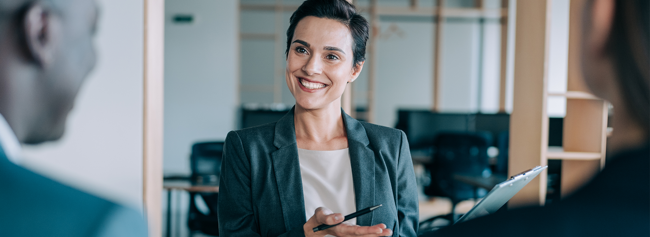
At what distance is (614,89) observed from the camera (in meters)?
0.42

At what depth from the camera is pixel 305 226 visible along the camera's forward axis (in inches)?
42.3

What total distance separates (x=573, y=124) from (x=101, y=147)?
10.3 feet

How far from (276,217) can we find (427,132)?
486 centimetres

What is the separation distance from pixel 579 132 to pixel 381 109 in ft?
14.0

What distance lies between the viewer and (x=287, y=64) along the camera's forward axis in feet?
4.23

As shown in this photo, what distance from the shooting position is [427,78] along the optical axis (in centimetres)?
721

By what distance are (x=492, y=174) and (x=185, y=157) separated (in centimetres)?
390

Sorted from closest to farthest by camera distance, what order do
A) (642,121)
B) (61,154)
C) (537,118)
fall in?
(642,121), (61,154), (537,118)

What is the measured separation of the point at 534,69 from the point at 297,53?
2.25m

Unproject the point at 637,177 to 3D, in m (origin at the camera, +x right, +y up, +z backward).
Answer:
(0.28, -0.05, -0.38)

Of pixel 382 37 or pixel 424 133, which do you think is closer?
pixel 424 133

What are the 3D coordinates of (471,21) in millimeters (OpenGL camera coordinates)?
(2495, 1653, -7109)

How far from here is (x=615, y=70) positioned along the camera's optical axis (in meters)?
0.41

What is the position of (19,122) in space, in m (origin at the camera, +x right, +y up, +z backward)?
(-1.37, -0.02, -1.86)

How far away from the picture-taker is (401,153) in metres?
1.35

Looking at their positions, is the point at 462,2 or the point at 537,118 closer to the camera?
the point at 537,118

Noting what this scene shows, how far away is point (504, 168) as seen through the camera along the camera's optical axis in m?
4.59

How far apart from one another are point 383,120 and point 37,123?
5.78 metres

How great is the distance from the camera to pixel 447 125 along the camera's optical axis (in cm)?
587

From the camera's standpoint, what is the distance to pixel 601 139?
2.94 metres

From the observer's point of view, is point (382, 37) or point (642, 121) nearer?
point (642, 121)

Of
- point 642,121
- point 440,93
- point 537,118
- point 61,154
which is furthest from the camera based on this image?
point 440,93
